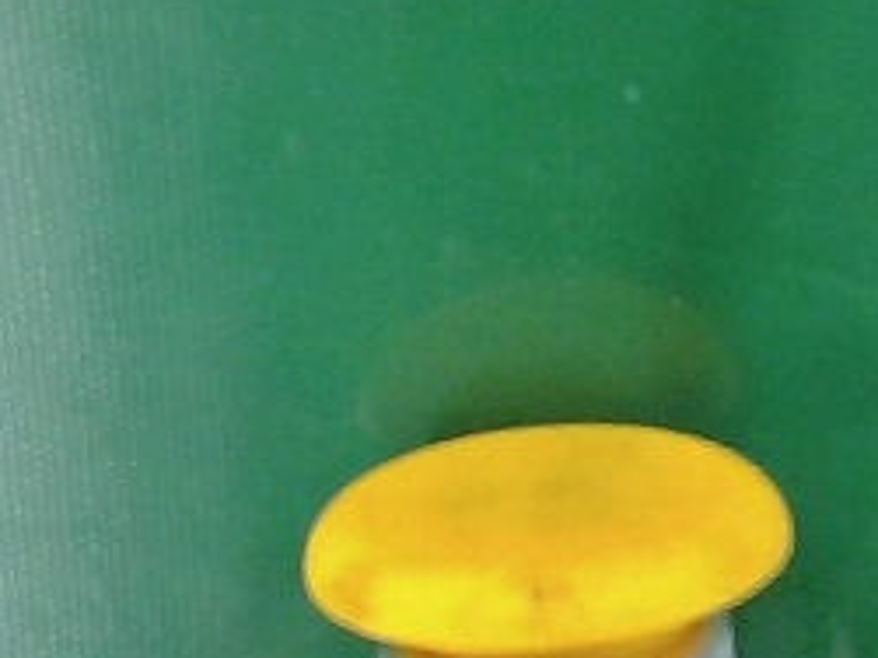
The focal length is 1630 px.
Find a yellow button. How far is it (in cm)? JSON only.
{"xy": [526, 558], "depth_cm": 12.6}
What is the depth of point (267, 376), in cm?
14.7
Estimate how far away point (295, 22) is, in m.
0.14
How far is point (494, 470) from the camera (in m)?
0.14
